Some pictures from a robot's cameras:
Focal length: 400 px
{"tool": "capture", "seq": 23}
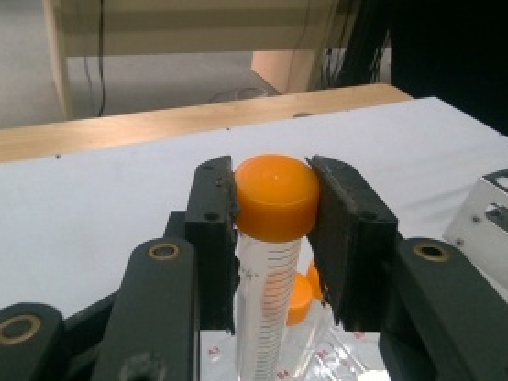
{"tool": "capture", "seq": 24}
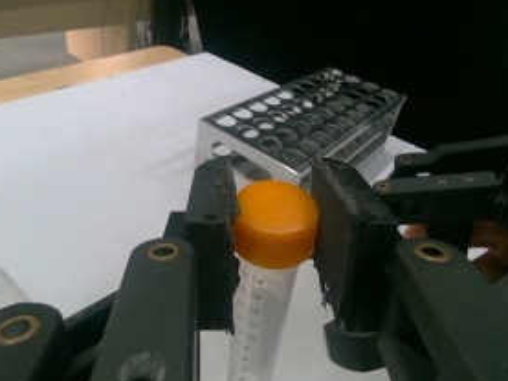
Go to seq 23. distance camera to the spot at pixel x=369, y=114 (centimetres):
59.0
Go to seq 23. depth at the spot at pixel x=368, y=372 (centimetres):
26.0
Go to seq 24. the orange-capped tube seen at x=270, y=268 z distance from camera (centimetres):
9.8
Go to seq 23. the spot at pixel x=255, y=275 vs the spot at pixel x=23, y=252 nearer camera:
spot at pixel x=255, y=275
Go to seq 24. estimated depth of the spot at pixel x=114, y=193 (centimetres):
35.4
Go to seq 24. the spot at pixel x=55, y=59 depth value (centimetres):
210.0
